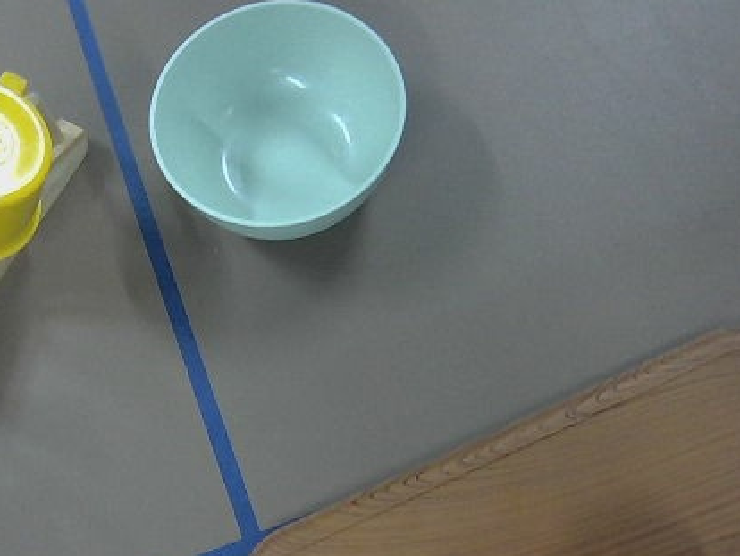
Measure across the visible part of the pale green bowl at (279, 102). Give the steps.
Physical size ≈ 12.9 cm
Edges: (180, 46), (373, 182)
Size in pixels = √((373 − 180)² + (182 − 46)²) = 236 px
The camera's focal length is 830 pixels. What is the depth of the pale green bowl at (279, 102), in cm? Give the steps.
Depth = focal length × physical size ÷ size in pixels = 830 × 12.9 ÷ 236 = 45.4 cm
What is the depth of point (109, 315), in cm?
47.6
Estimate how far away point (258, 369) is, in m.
0.46
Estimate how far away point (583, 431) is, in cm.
41.5
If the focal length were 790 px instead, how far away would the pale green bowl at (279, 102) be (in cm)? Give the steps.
Depth = focal length × physical size ÷ size in pixels = 790 × 12.9 ÷ 236 = 43.2 cm
